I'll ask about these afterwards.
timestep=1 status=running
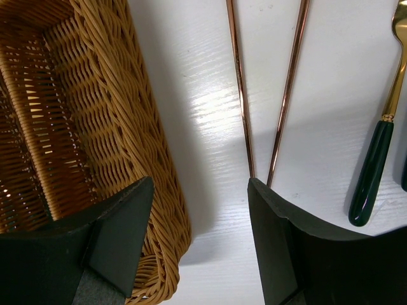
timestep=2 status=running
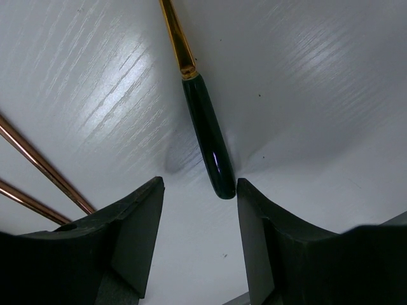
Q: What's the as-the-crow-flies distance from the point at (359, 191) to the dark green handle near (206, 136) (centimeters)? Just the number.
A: 11.5
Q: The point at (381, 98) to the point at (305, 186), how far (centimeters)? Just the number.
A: 6.8
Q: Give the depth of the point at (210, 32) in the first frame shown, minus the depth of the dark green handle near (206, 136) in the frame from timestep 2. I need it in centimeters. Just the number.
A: 7.5
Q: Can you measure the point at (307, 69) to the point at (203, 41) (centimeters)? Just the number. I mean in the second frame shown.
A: 5.1
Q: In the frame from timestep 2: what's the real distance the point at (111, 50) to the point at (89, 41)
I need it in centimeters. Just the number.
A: 1.0
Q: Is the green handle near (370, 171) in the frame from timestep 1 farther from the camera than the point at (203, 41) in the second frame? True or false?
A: true
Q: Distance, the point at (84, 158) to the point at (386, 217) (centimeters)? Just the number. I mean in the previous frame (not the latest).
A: 28.1
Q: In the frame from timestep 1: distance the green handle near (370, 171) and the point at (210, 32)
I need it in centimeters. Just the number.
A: 16.5
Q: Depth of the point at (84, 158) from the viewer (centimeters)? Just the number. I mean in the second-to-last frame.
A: 26.0
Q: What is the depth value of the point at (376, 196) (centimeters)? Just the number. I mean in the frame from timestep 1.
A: 19.2
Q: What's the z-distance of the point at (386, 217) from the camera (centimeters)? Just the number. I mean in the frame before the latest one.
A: 19.4
